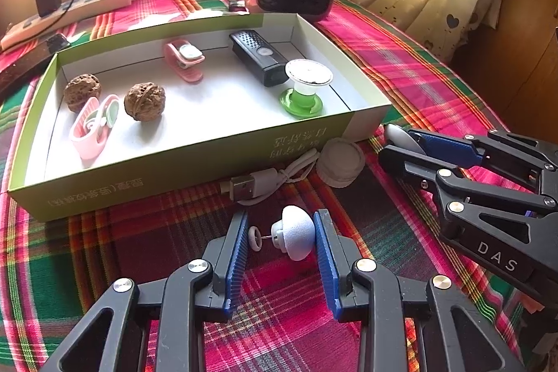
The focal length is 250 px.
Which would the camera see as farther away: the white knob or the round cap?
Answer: The round cap.
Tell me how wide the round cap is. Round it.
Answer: 3 centimeters.
